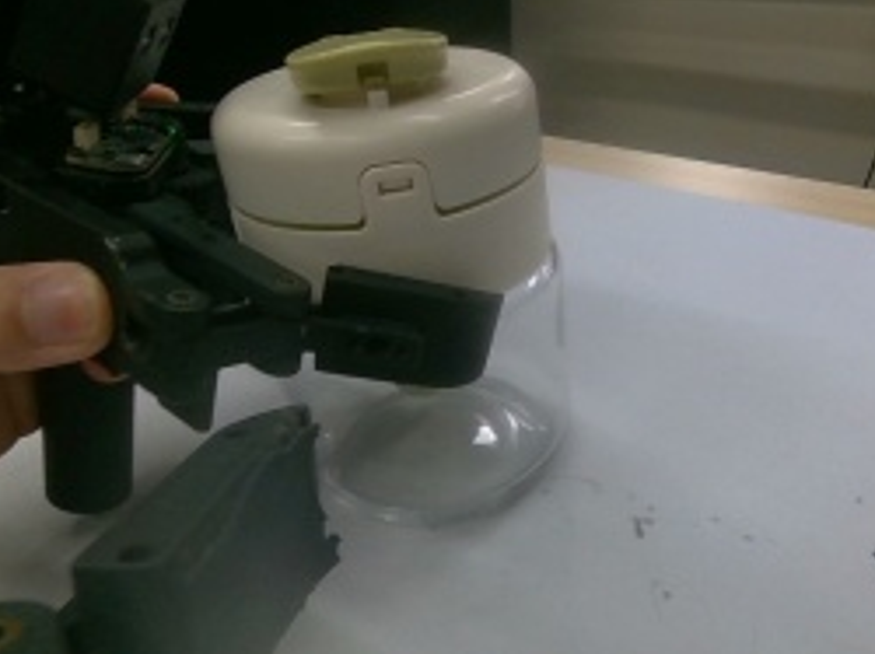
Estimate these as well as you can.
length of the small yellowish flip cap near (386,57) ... 3 centimeters
